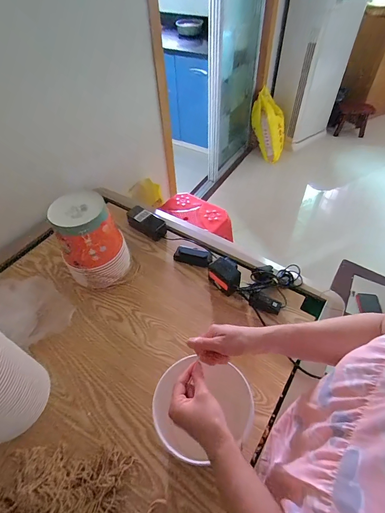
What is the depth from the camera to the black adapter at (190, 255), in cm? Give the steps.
Edge pixels: (173, 253), (212, 260)
Real span across the view ~ 11.2 cm
Span in pixels = sqrt((212 - 173)**2 + (260 - 253)**2) = 40 px
Focal length ~ 290 px
Distance = focal length * real span / span in pixels = 290 * 11.2 / 40 = 81.2 cm
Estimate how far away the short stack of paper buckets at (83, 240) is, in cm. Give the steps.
Edge pixels: (71, 192), (110, 286)
Real span across the view ~ 26.2 cm
Span in pixels = sqrt((110 - 71)**2 + (286 - 192)**2) = 102 px
Distance = focal length * real span / span in pixels = 290 * 26.2 / 102 = 74.5 cm
